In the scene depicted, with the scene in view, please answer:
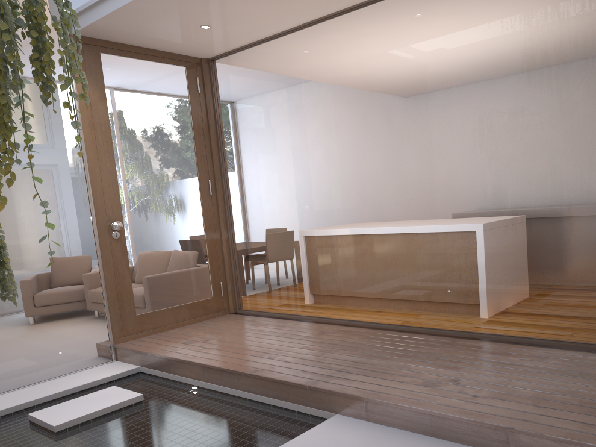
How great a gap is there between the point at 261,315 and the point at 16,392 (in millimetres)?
1884

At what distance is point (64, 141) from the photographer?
457 centimetres

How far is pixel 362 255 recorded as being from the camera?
4082mm

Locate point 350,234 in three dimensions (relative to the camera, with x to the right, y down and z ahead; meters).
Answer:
(0.42, 0.09, 4.16)

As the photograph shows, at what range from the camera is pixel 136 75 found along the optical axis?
4.94 metres

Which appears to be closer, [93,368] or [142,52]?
[93,368]

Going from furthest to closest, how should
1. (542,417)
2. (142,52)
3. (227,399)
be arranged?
(142,52)
(227,399)
(542,417)

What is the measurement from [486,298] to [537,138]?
111cm

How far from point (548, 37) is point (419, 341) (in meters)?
2.12

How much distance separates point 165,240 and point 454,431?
137 inches

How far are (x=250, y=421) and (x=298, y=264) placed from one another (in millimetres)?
1837

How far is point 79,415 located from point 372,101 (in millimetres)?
2785

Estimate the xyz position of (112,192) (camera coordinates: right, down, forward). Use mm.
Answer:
(-1457, -239, 4756)

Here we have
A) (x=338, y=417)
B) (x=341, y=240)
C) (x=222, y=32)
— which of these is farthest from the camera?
(x=222, y=32)

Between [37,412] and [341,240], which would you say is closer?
[37,412]

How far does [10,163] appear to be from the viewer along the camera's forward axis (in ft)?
5.46

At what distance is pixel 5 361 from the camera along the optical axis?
425cm

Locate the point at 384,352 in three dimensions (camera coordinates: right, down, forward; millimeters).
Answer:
(577, 858, 3325)

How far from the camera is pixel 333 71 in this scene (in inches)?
163

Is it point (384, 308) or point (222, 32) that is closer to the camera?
point (384, 308)

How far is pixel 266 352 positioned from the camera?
149 inches

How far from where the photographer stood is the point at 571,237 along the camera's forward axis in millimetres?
2768

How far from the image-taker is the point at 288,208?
15.4 feet
